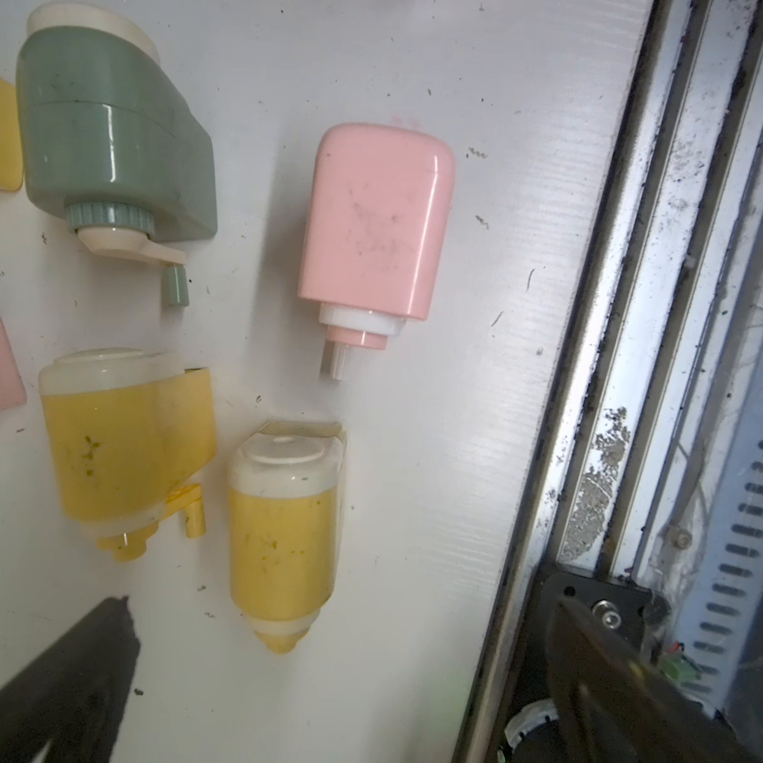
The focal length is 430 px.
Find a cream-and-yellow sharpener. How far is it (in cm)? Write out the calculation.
Pixel: (127, 406)
Opposite edges: (117, 348), (152, 534)
Span in the image = sqrt((152 - 117)**2 + (534 - 348)**2) = 189 px
Actual span ~ 7.8 cm
Depth = focal length * actual span / span in the image = 430 * 7.8 / 189 = 17.7 cm
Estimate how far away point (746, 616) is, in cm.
23.2
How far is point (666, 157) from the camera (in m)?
0.216
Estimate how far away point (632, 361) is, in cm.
22.8
